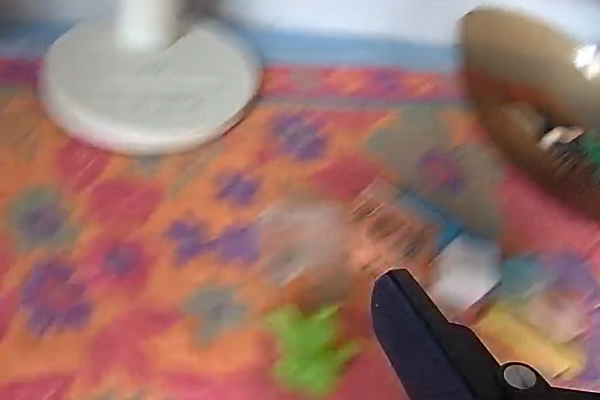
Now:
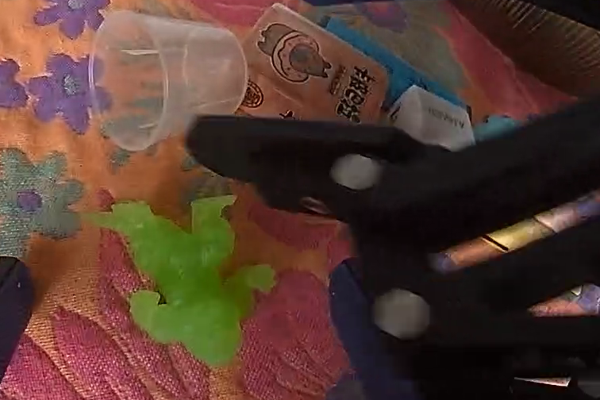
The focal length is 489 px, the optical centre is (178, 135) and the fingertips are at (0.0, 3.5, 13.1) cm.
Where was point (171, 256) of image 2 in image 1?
[297, 340]
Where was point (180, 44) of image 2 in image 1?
[311, 221]
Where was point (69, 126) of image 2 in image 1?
[240, 267]
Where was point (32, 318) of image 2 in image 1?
[217, 373]
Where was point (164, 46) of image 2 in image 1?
[302, 222]
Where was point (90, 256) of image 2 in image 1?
[253, 340]
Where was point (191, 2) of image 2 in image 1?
[316, 181]
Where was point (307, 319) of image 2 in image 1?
[381, 376]
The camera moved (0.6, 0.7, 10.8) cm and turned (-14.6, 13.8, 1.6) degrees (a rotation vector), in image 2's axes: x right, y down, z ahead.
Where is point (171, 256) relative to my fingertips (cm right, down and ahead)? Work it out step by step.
Match in image 1: (297, 340)
Lens distortion: too large to triangulate
Depth by eye ≈ 12.8 cm
Right of the camera = (x − centre x) × depth / focal length = (171 − 178) × 12.8 / 489 = -0.2 cm
Down from the camera = (y − centre y) × depth / focal length = (256 − 135) × 12.8 / 489 = 3.2 cm
Offset = (right, down, depth) − fingertips = (-0.2, 3.2, 12.8) − (0.0, 3.5, 13.1) = (-0.2, -0.3, -0.3) cm
If I closed now, would that point be between the fingertips? yes
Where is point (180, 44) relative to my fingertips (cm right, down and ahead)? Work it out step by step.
Match in image 1: (311, 221)
Lens distortion: too large to triangulate
Depth by eye ≈ 13.9 cm
Right of the camera = (x − centre x) × depth / focal length = (180 − 178) × 13.9 / 489 = 0.1 cm
Down from the camera = (y − centre y) × depth / focal length = (44 − 135) × 13.9 / 489 = -2.6 cm
Offset = (right, down, depth) − fingertips = (0.1, -2.6, 13.9) − (0.0, 3.5, 13.1) = (0.1, -6.1, 0.8) cm
If I closed now, would that point be between the fingertips? no
